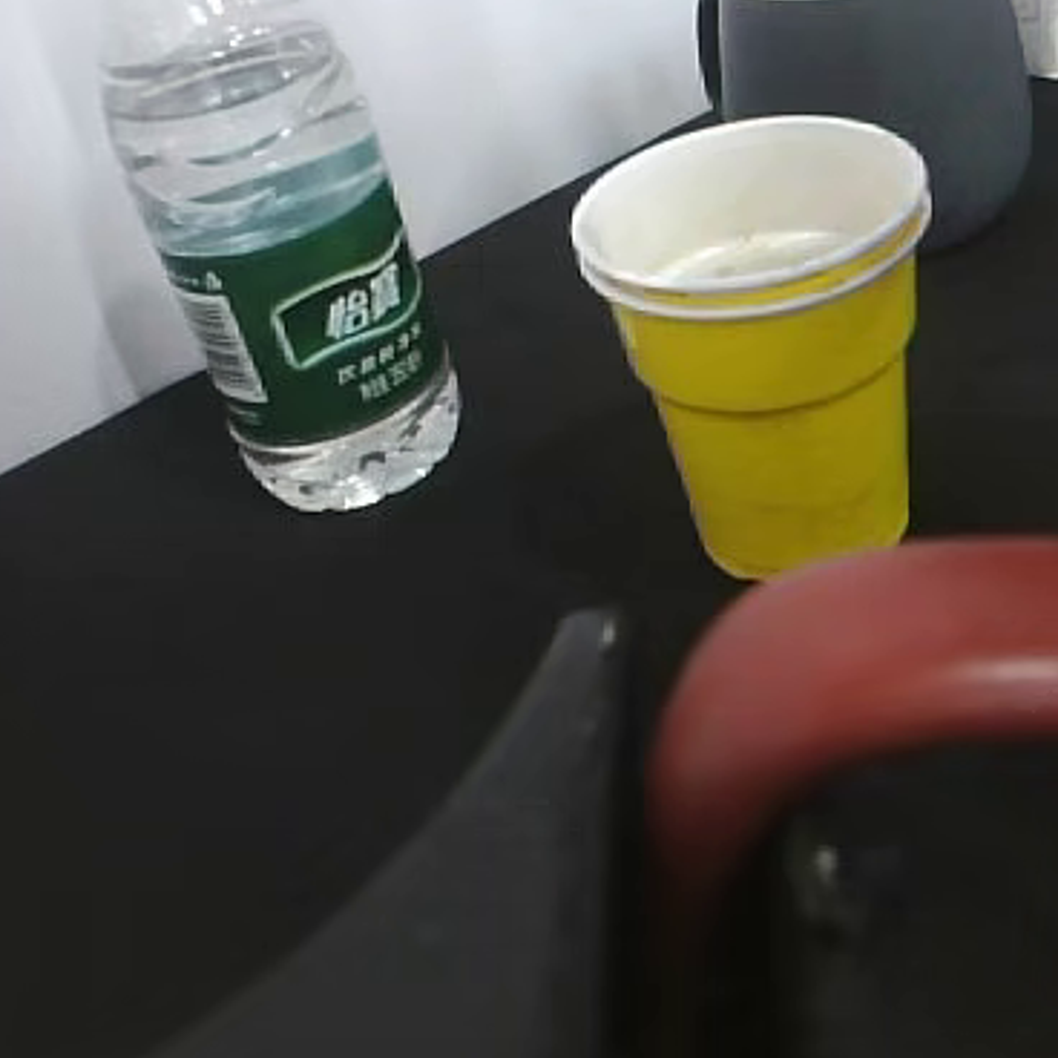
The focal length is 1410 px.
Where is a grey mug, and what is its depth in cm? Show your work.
Pixel: (872, 56)
Opposite edges: (724, 90), (1025, 69)
Apparent span = √((1025 − 724)² + (90 − 69)²) = 302 px
Physical span ≈ 8.9 cm
Distance = focal length × physical span / apparent span = 1410 × 8.9 / 302 = 41.6 cm
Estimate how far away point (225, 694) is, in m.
0.316
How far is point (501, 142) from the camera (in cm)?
50.2
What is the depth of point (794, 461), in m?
0.289
